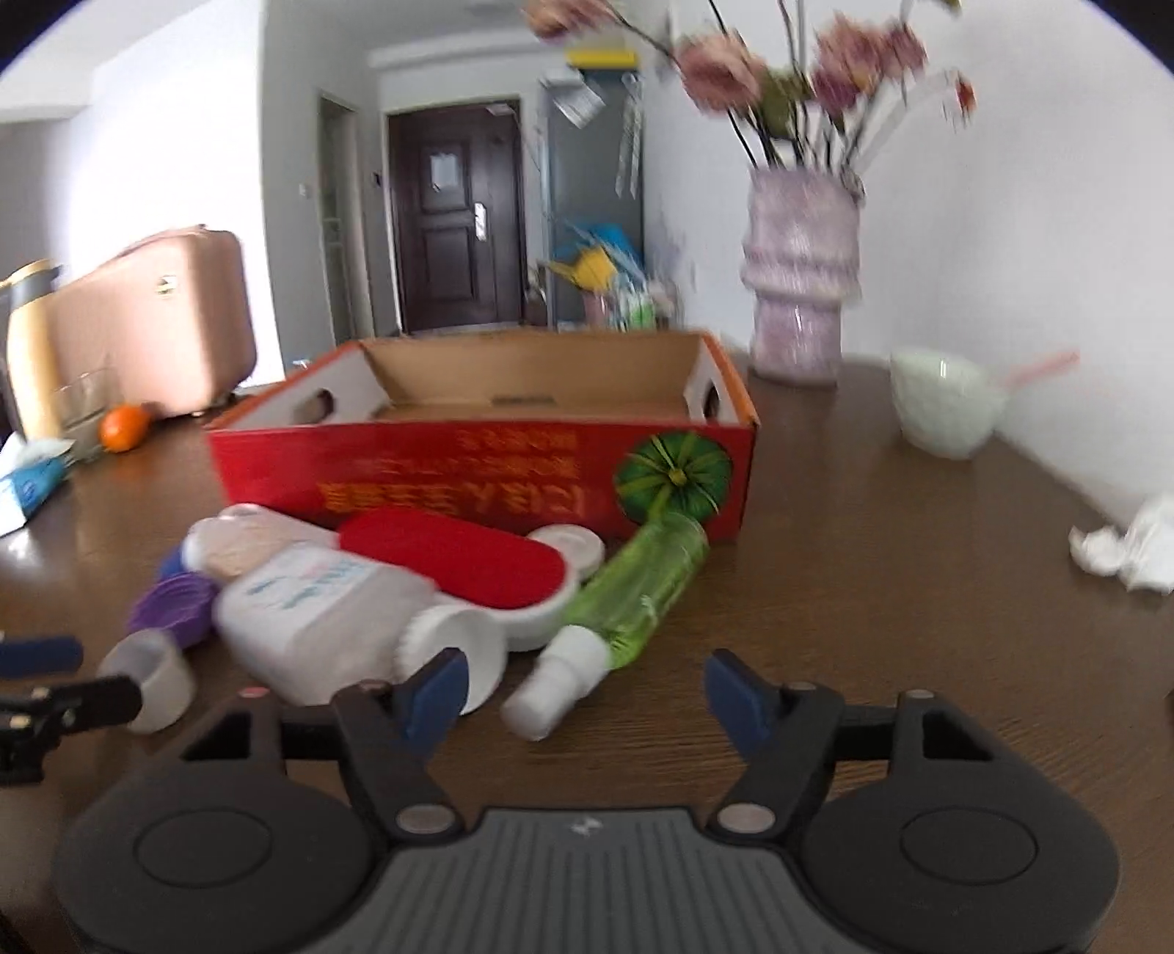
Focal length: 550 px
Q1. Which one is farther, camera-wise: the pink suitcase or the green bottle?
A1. The pink suitcase.

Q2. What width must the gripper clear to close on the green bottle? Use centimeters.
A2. 3.2 cm.

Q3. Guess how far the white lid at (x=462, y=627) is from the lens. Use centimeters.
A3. 18.7 cm.

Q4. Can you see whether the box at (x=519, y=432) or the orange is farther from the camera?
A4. The orange.

